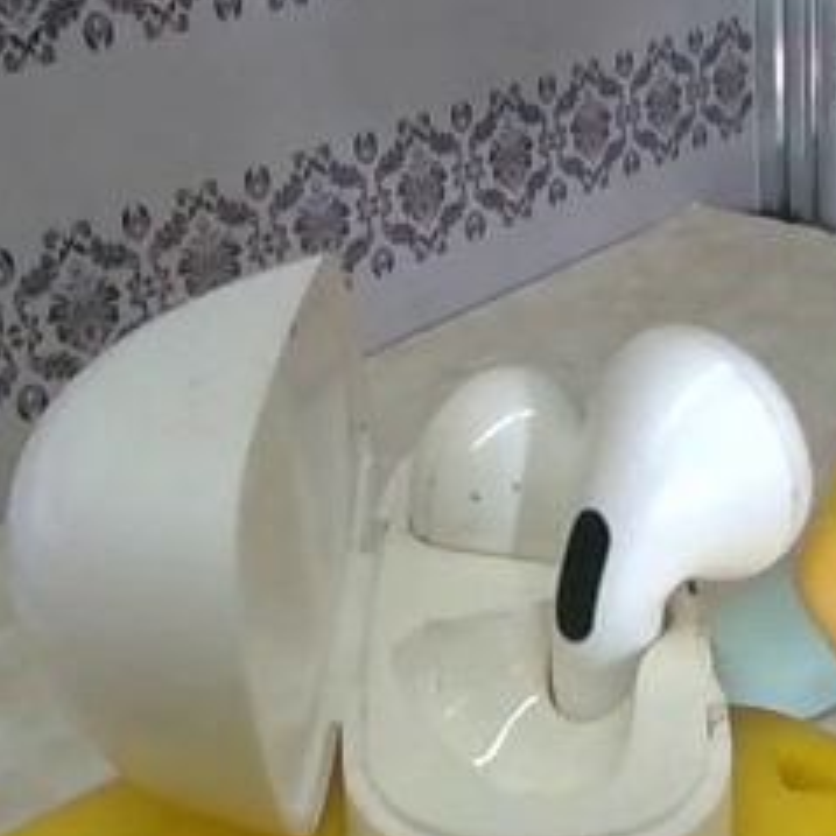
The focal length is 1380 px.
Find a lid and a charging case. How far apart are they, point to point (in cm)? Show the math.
Lid: pixel (190, 484), depth ≈ 6.9 cm
Charging case: pixel (246, 631), depth ≈ 6.6 cm
Difference in the image plane ≈ 0.7 cm
Depth difference = 6.9 − 6.6 = 0.3 cm
Distance = √(difference in the image plane² + depth difference²) = √(0.7² + 0.3²) = 0.8 cm
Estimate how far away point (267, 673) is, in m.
0.068
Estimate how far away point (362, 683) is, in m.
0.076
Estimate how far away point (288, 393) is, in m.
0.078
